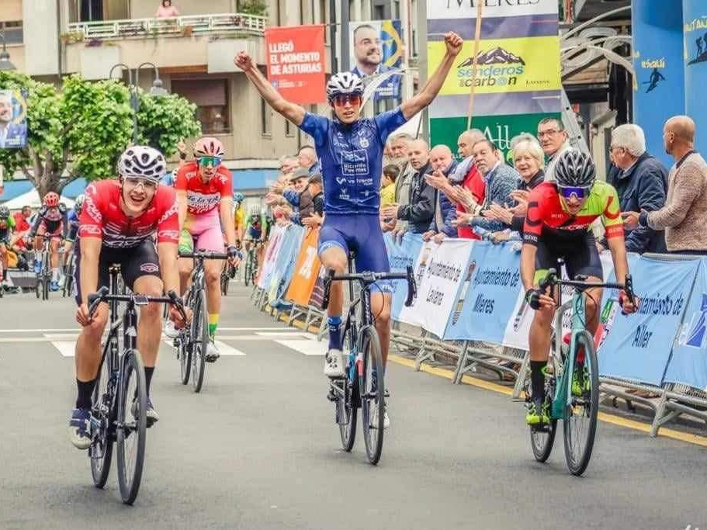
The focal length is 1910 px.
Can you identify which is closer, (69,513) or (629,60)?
(69,513)

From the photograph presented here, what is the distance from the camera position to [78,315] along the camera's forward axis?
960 cm

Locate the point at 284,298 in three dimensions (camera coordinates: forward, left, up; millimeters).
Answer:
(25309, 916, -443)

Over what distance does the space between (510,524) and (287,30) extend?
3621cm

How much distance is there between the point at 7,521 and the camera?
29.1ft

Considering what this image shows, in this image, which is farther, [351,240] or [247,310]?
[247,310]

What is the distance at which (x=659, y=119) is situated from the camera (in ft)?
71.8

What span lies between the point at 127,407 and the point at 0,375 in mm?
7700

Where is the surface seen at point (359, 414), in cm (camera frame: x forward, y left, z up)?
(1203, -4, -94)

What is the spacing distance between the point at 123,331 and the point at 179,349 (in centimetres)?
601

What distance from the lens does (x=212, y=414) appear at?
13480 mm

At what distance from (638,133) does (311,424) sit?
367 cm

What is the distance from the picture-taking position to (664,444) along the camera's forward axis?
11.9 m

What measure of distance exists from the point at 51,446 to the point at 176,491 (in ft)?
7.11

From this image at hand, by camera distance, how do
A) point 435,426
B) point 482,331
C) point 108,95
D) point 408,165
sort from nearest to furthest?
point 435,426 → point 482,331 → point 408,165 → point 108,95

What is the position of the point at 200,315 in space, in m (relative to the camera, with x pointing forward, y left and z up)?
(15.70, 1.26, -0.41)

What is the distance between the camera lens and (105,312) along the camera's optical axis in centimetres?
998

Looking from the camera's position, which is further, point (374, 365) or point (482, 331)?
point (482, 331)

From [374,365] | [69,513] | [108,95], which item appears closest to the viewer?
[69,513]

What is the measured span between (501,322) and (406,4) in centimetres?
5234

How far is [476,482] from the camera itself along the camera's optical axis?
10.1 metres

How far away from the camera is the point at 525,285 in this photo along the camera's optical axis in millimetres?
10911

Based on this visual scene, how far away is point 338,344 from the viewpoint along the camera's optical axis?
1169cm
